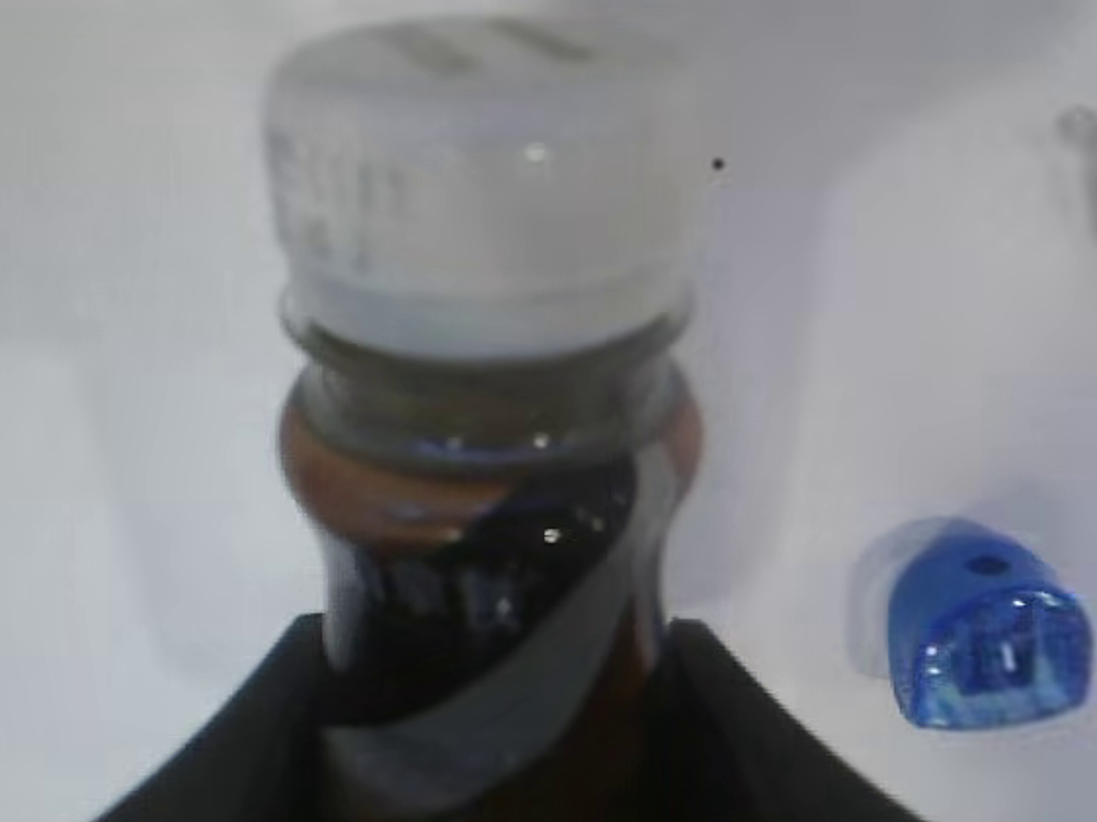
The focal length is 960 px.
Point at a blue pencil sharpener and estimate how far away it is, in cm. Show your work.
Position in the image: (992, 645)
Endpoints: (990, 532), (990, 727)
Apparent span = 727 - 532 = 195 px
Physical span ≈ 4.2 cm
Distance from the camera = focal length * physical span / apparent span = 960 * 4.2 / 195 = 20.7 cm
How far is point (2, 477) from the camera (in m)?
0.211
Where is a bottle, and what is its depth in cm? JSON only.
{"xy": [485, 176], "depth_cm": 17.0}
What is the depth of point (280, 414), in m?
0.200
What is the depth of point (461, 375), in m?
0.184
